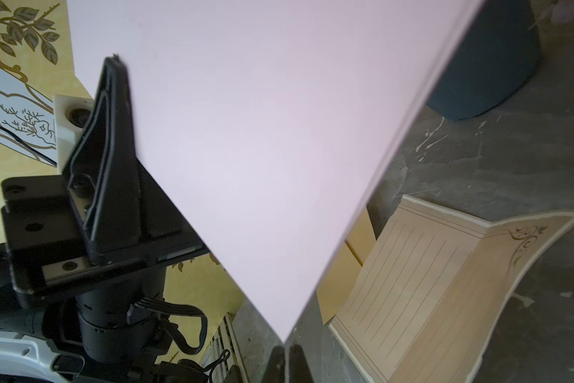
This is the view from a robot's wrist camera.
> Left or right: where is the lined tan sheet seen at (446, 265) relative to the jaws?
right
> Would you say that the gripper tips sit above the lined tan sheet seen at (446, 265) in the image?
no
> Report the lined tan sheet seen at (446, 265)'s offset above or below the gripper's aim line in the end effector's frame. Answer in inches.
down by 2.3 inches
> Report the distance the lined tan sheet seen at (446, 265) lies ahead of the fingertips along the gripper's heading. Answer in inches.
5.3 inches
